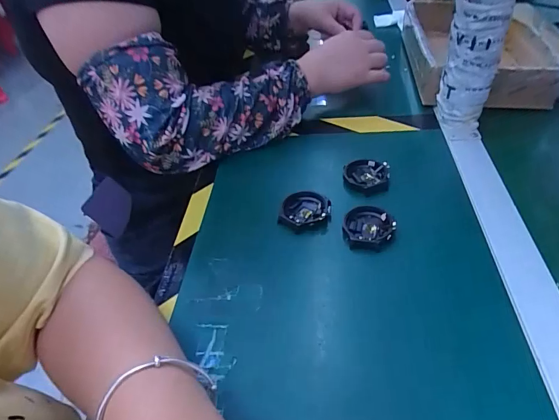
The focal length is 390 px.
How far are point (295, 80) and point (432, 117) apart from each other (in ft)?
0.652

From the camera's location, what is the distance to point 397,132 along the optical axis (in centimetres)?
50.1

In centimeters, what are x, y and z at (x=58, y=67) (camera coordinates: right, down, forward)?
(-26.1, -16.9, 48.4)

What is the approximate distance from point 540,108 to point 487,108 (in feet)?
0.232

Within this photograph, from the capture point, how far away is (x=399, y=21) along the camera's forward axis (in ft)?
2.467

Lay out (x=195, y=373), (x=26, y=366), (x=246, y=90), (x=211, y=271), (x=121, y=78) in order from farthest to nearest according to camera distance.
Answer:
(x=246, y=90) > (x=121, y=78) > (x=211, y=271) > (x=26, y=366) > (x=195, y=373)

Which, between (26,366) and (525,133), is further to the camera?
(525,133)

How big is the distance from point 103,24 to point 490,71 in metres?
0.412

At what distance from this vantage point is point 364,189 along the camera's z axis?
16.67 inches

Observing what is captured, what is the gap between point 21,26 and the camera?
1.646 ft

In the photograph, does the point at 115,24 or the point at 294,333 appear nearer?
the point at 294,333

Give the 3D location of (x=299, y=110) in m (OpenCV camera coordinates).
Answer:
(0.026, -0.129, 0.506)

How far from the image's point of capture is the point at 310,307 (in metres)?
0.328

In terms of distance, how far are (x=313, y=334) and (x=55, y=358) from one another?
18.0 cm

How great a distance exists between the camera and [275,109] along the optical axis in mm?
495

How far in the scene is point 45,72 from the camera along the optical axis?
0.543 m

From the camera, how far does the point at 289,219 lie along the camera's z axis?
39.9 centimetres

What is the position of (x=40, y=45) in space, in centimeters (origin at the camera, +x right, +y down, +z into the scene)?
(-28.1, -19.4, 48.2)

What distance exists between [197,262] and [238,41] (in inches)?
20.51

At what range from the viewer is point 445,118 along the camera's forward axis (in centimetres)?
48.3

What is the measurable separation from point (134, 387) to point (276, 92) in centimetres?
37.1

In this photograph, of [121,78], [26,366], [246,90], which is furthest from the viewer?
[246,90]

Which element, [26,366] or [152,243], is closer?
[26,366]
